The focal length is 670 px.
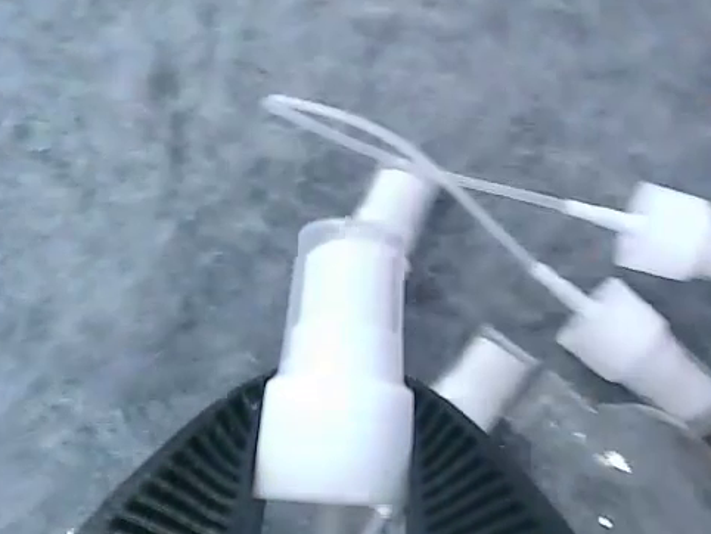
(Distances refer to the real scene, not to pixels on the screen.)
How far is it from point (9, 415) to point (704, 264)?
0.216 m

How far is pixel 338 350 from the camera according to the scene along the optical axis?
11.8 centimetres

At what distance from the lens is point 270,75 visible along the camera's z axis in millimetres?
222

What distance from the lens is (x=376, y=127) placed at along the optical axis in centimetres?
21.4

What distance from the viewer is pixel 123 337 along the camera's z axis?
21.8 centimetres

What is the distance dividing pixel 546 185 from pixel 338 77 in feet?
0.245

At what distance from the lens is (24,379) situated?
221 millimetres

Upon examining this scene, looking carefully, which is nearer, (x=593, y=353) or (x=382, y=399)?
(x=382, y=399)

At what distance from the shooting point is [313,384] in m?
0.113

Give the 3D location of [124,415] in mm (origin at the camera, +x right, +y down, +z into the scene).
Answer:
(-74, 47, 215)

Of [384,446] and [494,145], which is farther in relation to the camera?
[494,145]

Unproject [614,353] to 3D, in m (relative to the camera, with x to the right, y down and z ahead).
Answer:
(0.070, 0.023, 0.181)

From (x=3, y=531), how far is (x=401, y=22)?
0.206 m

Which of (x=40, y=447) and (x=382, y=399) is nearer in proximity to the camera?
(x=382, y=399)

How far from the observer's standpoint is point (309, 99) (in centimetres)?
21.9

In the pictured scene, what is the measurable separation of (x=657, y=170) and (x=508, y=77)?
0.053 m

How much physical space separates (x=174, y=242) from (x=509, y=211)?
0.108 m

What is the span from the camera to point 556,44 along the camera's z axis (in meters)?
0.208

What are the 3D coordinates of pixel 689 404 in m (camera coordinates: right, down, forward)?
(0.092, 0.038, 0.185)

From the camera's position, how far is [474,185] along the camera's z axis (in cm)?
20.7

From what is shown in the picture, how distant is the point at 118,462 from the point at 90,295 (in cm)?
5.4
